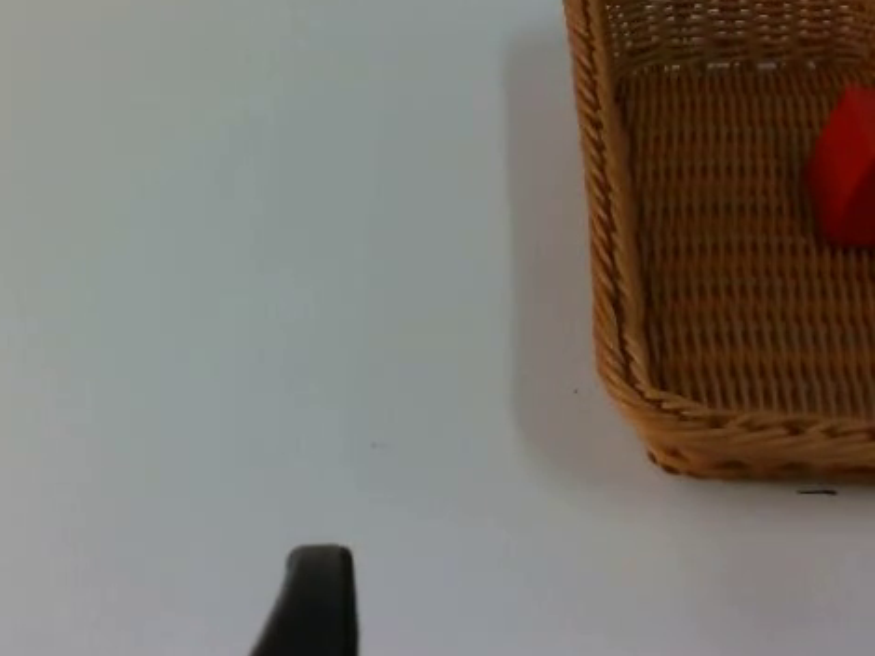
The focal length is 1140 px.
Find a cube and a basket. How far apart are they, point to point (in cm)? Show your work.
Cube: at (848, 172), depth ≈ 47.6 cm
Basket: at (605, 213), depth ≈ 45.3 cm
Offset in the image plane ≈ 10.7 cm
Depth offset = 47.6 − 45.3 = 2.3 cm
Total distance = √(offset in the image plane² + depth offset²) = √(10.7² + 2.3²) = 10.9 cm
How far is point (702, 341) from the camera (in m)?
0.47
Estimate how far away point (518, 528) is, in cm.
43.9
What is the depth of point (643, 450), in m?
0.46
